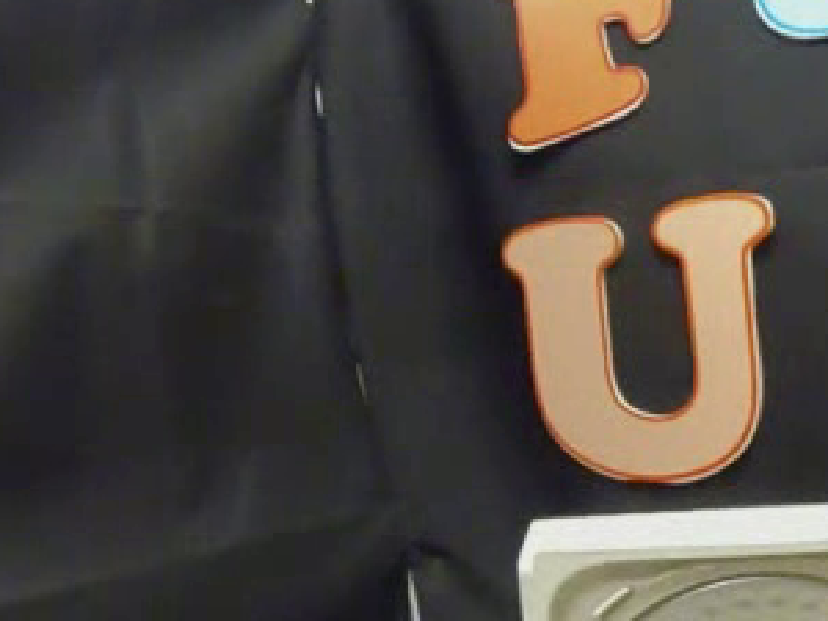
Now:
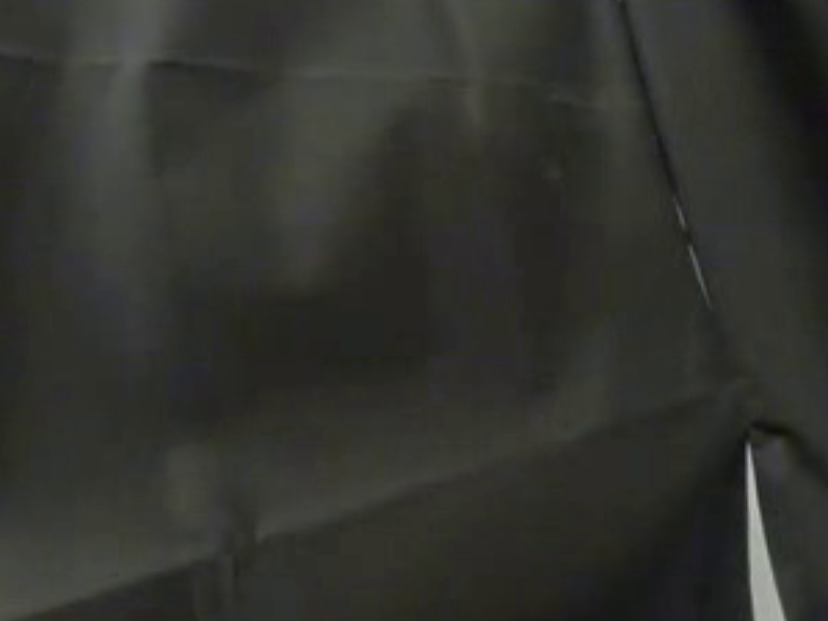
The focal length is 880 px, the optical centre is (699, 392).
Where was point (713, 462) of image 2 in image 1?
[369, 577]
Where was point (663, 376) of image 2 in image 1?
[318, 495]
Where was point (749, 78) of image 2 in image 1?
[430, 206]
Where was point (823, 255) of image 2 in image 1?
[486, 384]
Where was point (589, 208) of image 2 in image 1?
[253, 331]
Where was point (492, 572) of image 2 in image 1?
out of view
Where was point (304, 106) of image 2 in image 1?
out of view
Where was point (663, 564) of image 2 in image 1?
out of view
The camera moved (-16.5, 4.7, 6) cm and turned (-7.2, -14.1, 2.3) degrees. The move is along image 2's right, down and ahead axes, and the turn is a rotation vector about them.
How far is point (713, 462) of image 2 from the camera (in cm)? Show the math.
In image 1: (369, 577)
Lens distortion: too large to triangulate
Depth by eye ~ 111.8 cm
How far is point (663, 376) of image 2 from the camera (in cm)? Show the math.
In image 1: (318, 495)
Lens distortion: too large to triangulate
Depth by eye ~ 105.4 cm
